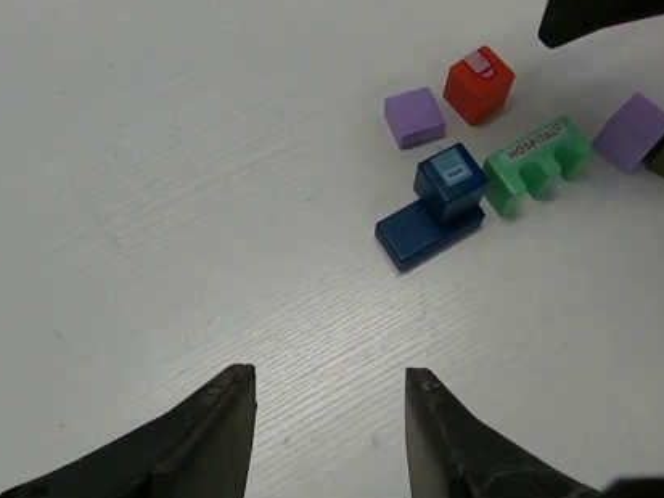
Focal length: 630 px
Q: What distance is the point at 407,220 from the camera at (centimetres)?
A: 37 centimetres
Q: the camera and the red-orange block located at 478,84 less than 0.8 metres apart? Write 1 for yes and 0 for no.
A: 1
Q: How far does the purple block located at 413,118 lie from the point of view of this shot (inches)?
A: 16 inches
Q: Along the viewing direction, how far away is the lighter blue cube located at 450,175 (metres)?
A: 0.35 metres
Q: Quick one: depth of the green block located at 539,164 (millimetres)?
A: 368 millimetres
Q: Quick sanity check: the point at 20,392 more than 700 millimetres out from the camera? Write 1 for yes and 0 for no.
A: 0
